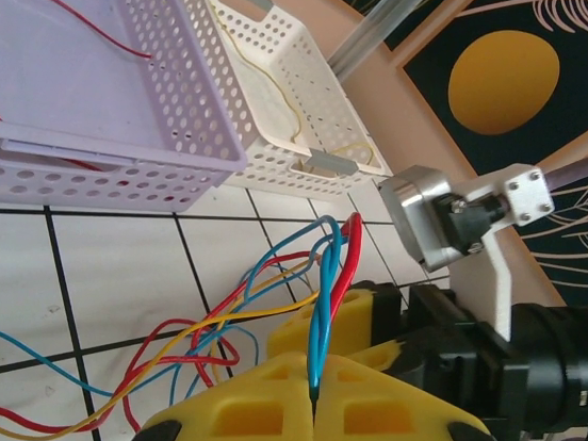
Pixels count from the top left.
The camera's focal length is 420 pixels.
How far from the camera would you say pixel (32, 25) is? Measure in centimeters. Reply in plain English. Measured from the camera, pixel (32, 25) is 37.1 centimetres away.
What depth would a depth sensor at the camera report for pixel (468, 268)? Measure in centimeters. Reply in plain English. The distance from the camera to pixel (468, 268) is 19.4 centimetres.
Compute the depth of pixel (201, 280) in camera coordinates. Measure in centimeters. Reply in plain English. The camera is separated from pixel (201, 280) by 34.3 centimetres.
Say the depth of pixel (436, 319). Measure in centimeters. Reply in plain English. The camera depth at pixel (436, 319) is 18.9 centimetres.
